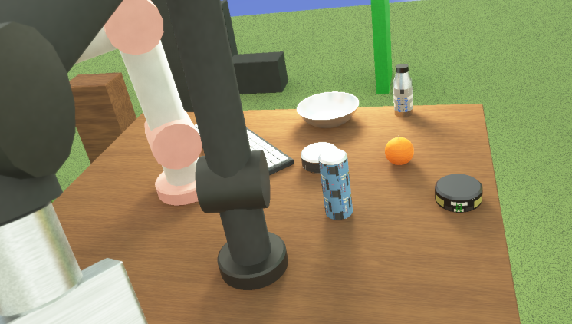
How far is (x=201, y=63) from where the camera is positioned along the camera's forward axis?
682mm

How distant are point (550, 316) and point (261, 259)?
55.16 inches

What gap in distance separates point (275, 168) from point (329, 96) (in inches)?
12.75

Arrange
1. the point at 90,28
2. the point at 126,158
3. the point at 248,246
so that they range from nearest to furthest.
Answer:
1. the point at 90,28
2. the point at 248,246
3. the point at 126,158

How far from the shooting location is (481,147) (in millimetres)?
1124

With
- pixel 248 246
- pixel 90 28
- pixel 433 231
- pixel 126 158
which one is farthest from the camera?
pixel 126 158

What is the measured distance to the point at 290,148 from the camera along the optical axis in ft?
4.081

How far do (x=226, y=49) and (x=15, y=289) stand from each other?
18.05 inches

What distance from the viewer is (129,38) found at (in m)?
0.912

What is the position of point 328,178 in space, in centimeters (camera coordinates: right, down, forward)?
(7.7, 3.0, 93.0)

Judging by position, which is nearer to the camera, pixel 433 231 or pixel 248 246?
pixel 248 246

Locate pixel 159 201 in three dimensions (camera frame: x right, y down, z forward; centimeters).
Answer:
(-28.0, 8.8, 113.0)

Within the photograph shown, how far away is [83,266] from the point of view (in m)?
0.977

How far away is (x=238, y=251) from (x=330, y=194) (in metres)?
0.210

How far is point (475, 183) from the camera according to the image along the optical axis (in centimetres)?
96.1

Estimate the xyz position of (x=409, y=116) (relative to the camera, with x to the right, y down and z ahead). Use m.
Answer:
(0.311, -0.115, 1.293)

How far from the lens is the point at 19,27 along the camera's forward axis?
0.973ft

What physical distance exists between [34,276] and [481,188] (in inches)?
32.27

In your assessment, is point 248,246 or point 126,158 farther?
point 126,158

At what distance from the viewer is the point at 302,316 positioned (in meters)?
0.795

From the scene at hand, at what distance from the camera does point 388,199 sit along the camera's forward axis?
101.6 cm

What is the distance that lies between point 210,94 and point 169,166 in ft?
1.280
